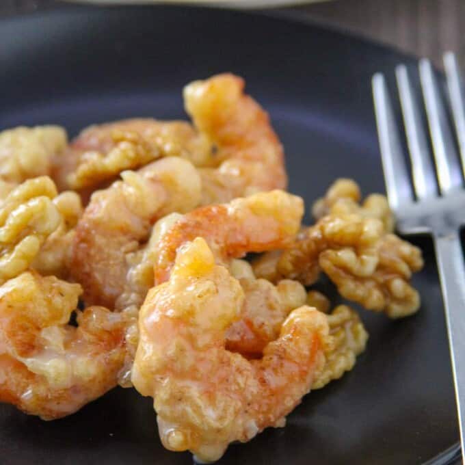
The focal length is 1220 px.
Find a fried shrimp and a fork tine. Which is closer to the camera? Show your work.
Fried shrimp: pixel (212, 371), depth ≈ 24.2 cm
Fork tine: pixel (390, 147), depth ≈ 33.0 cm
Depths: 24.2 < 33.0
Closer: fried shrimp
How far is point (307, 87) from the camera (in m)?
0.360
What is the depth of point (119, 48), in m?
0.362
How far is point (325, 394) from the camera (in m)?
0.269
